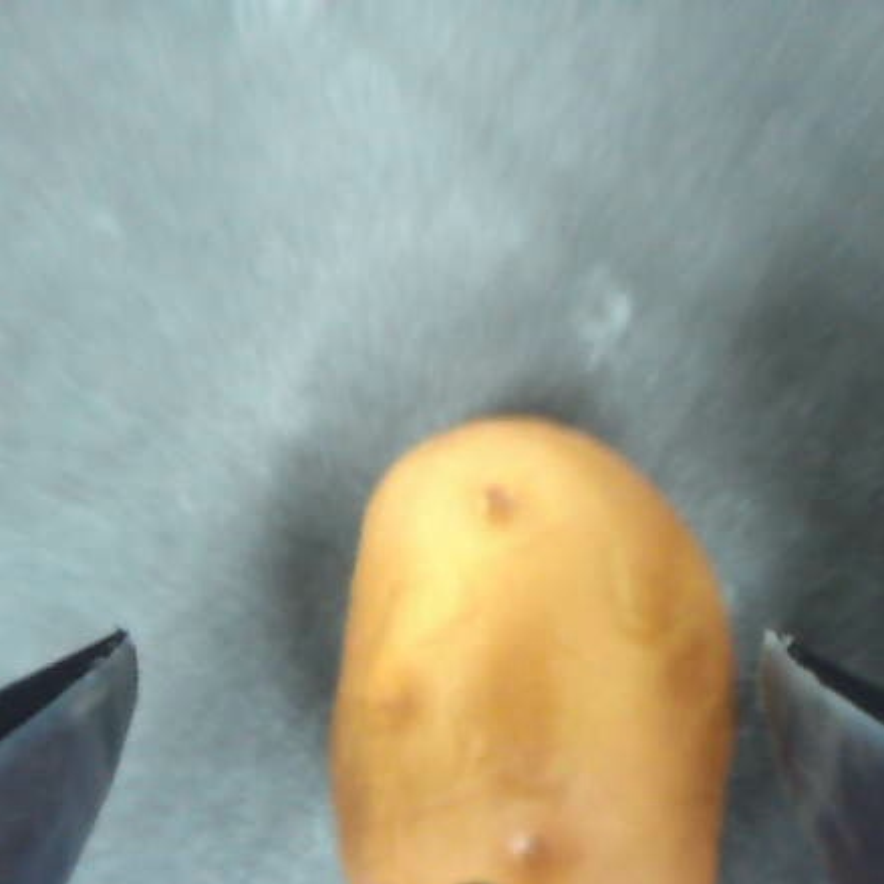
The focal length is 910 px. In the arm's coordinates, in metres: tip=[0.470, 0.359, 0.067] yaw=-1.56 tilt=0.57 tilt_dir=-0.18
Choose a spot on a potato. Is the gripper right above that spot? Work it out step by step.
Potato: at (530, 675)
Where the gripper would land: (464, 655)
Offset right in the picture: about 0.007 m
Offset up in the picture: about -0.003 m
Picture right, in the arm's axes = (cos(yaw), sin(yaw)) = (cos(-1.56), sin(-1.56)) = (0.011, -1.000)
Picture up, in the arm's axes = (-sin(yaw), cos(yaw)) = (1.000, 0.011)
Move = offset right * picture right + offset up * picture up = 0.007 * (0.011, -1.000) + (-0.003) * (1.000, 0.011) = (-0.003, -0.007) m
New position = tip + move = (0.470, 0.359) + (-0.003, -0.007) = (0.467, 0.352) m
Distance to move = sqrt((-0.003)^2 + (-0.007)^2) = 0.008 m
Lined up (within 0.02 m)? 0.008 < 0.02, so yes
